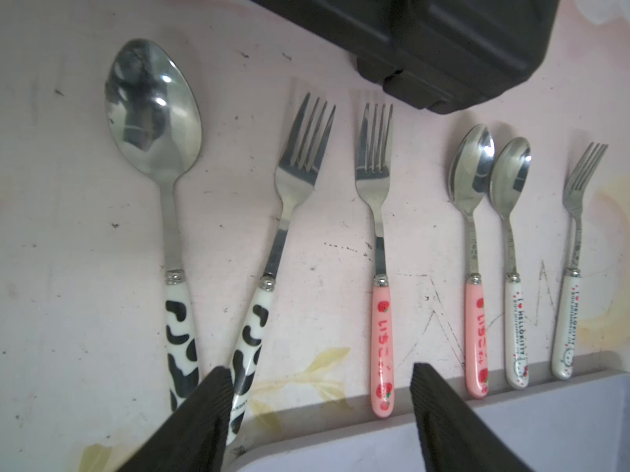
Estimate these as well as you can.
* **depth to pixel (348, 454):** 7.0 inches.
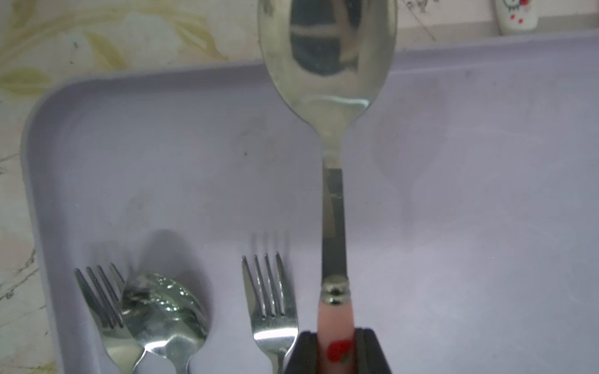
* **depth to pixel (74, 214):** 6.5 inches.
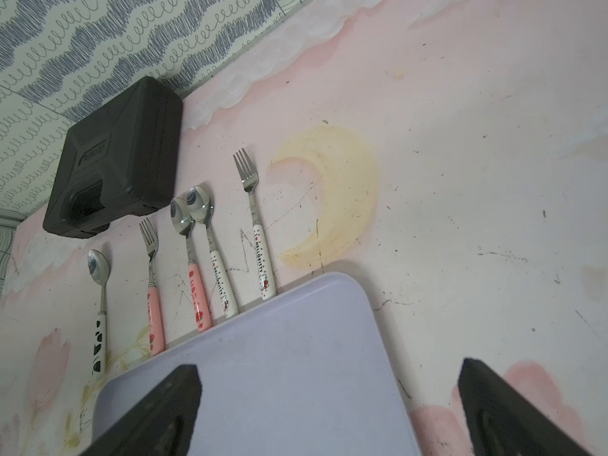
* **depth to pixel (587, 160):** 7.4 inches.
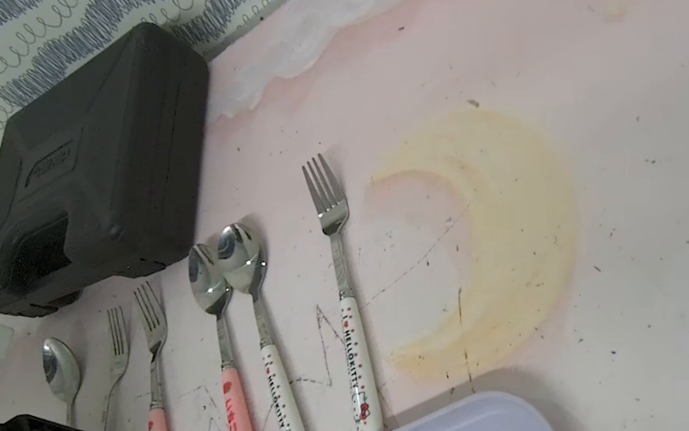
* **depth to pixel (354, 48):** 16.3 inches.
